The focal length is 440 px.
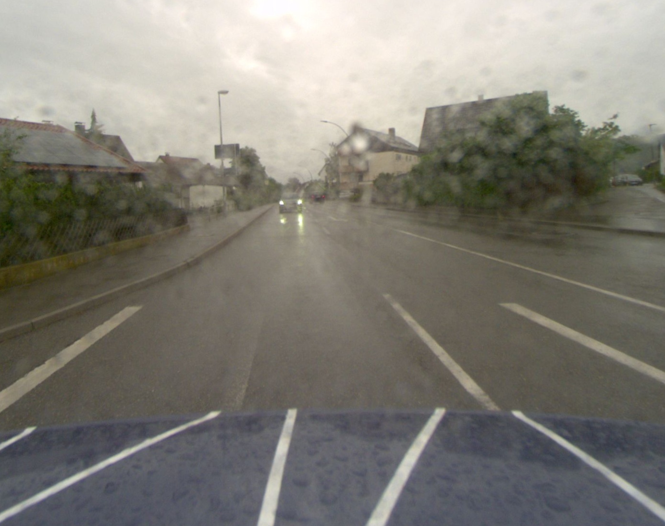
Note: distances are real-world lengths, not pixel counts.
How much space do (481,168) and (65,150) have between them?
64.4ft

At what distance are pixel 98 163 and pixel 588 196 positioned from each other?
22171 millimetres

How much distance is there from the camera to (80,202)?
9098mm

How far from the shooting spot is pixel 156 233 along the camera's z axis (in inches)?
505

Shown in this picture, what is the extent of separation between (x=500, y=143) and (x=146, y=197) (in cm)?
1666

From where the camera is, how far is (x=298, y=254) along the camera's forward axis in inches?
442

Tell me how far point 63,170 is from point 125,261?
26.9ft

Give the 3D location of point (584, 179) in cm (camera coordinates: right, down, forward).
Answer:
(1155, -397, 2100)

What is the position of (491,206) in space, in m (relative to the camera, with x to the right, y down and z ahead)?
(7.93, -2.95, 22.84)

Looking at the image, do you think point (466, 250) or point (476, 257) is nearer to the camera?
point (476, 257)

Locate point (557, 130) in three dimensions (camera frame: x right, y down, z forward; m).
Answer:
(9.90, -5.96, 19.72)

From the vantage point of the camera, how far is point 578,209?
65.4 ft

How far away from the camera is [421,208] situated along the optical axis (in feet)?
92.1

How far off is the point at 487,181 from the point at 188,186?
2428cm

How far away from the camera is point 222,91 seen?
83.9 ft

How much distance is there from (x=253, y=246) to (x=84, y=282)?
5537 millimetres

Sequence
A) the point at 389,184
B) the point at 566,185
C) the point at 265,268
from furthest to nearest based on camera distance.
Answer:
1. the point at 389,184
2. the point at 566,185
3. the point at 265,268

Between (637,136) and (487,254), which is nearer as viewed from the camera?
(487,254)

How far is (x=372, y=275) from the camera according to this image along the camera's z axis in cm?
841

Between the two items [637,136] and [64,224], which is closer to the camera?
[64,224]

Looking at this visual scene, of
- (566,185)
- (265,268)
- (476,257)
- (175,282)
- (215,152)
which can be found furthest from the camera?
(215,152)

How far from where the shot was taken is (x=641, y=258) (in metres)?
9.83

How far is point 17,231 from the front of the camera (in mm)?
7393
